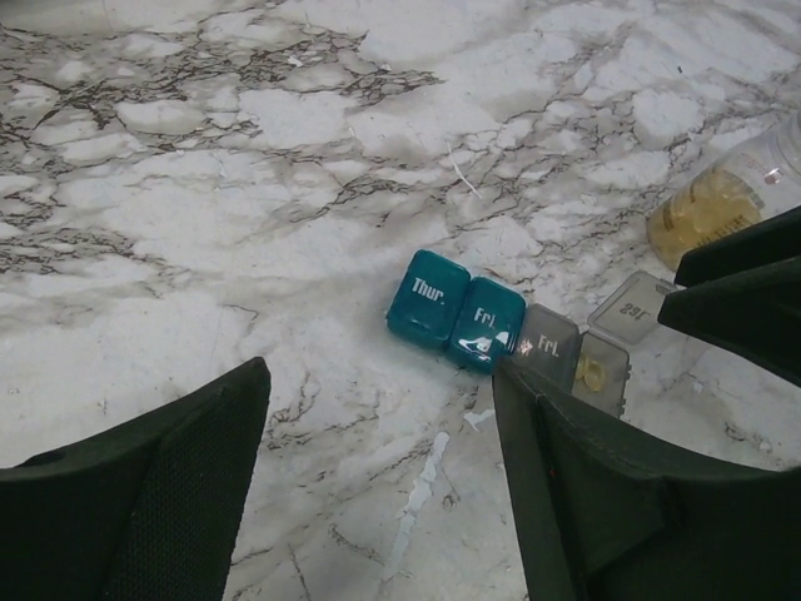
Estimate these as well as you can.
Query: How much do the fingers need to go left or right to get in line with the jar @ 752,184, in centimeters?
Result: 17.8 centimeters to the right
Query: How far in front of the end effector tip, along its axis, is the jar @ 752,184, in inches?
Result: 4.5 inches
